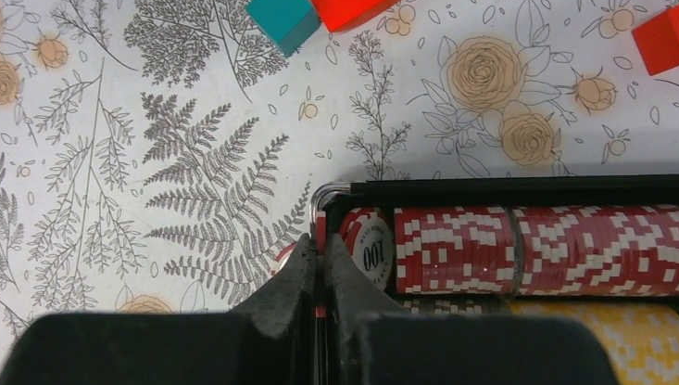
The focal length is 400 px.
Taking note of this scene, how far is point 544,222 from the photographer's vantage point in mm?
171

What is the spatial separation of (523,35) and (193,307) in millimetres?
234

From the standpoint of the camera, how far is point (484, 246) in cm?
16.7

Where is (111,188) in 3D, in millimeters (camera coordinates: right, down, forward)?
(-135, -2, 231)

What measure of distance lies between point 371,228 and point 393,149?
0.06 metres

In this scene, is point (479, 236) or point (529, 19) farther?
point (529, 19)

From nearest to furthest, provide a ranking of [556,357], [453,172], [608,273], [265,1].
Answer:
[556,357]
[608,273]
[265,1]
[453,172]

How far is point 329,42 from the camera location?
21.8 cm

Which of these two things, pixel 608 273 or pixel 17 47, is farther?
pixel 17 47

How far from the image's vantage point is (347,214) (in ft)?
0.61

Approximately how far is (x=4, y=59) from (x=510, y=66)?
0.29m

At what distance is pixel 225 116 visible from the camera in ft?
0.73

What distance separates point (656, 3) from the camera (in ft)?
0.67

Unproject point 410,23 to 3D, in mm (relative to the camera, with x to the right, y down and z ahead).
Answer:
(38, -90, 214)

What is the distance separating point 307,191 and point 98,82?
0.14m

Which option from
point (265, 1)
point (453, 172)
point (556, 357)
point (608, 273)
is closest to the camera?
point (556, 357)

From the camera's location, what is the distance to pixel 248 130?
22.3 centimetres

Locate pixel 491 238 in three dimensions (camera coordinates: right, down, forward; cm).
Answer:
(6.3, 1.9, 16.8)

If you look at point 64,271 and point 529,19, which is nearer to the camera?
point 529,19

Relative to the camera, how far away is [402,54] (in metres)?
0.21

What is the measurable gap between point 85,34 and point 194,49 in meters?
0.07

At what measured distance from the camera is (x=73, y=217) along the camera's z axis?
233 millimetres

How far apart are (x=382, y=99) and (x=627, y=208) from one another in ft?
0.40
